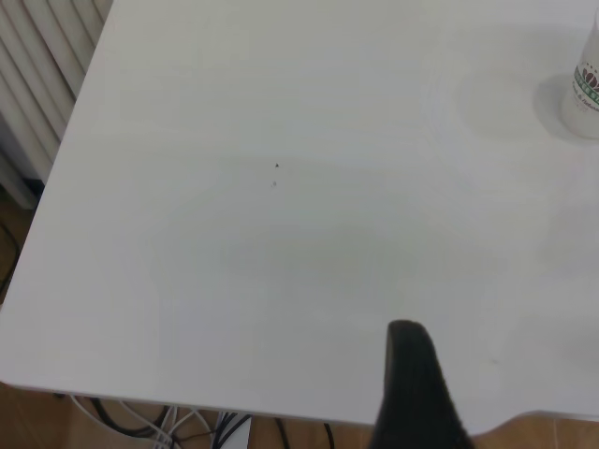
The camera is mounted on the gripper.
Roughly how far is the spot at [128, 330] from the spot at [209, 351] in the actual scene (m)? 0.069 m
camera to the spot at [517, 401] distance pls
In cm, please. 45.2 cm
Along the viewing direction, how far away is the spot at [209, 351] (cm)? 46.5 cm
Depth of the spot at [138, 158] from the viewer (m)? 0.549 m
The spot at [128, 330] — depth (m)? 0.473 m
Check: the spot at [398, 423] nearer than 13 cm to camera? yes
